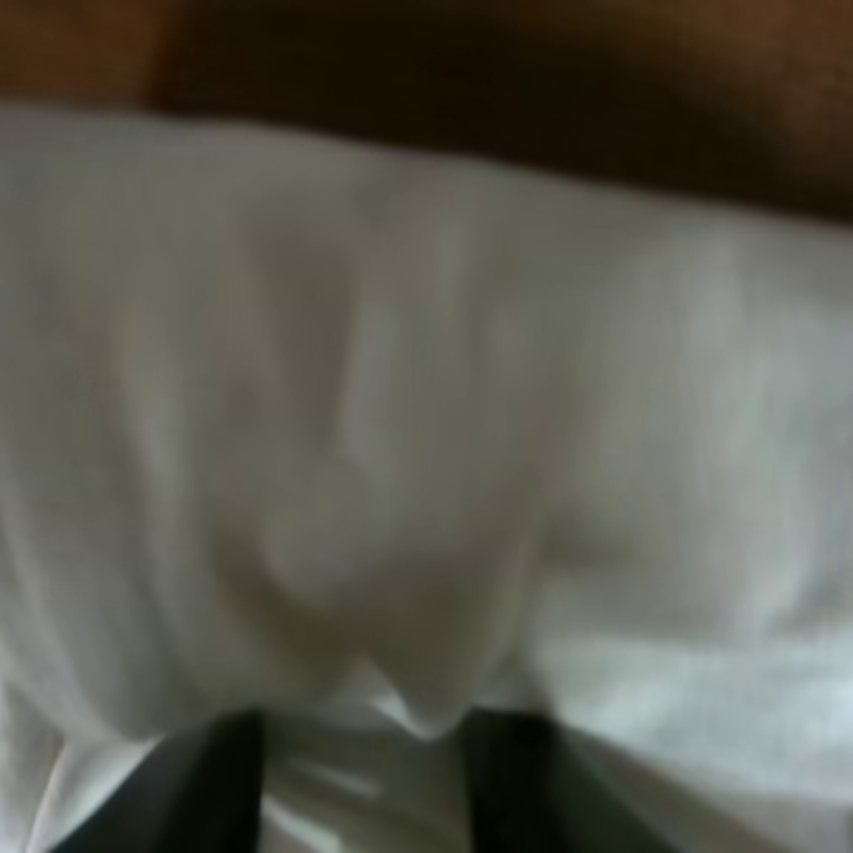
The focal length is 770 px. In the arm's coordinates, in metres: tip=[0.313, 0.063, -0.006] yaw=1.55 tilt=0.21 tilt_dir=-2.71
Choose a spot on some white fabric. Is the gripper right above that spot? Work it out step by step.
White fabric: pixel (392, 477)
Spot straight below the gripper: (363, 700)
Offset right in the picture ≈ 0.003 m
Offset up in the picture ≈ 0.030 m
Picture right, in the arm's axes = (cos(yaw), sin(yaw)) = (cos(1.55), sin(1.55)) = (0.021, 1.000)
Picture up, in the arm's axes = (-sin(yaw), cos(yaw)) = (-1.000, 0.021)
Move = offset right × picture right + offset up × picture up = 0.003 × (0.021, 1.000) + 0.030 × (-1.000, 0.021) = (-0.030, 0.004) m
Target = tip + move = (0.313, 0.063) + (-0.030, 0.004) = (0.283, 0.067) m
Length of the move = √((-0.030)² + 0.004²) = 0.030 m
Lined up (within 0.02 m)? 0.030 ≥ 0.02, so no
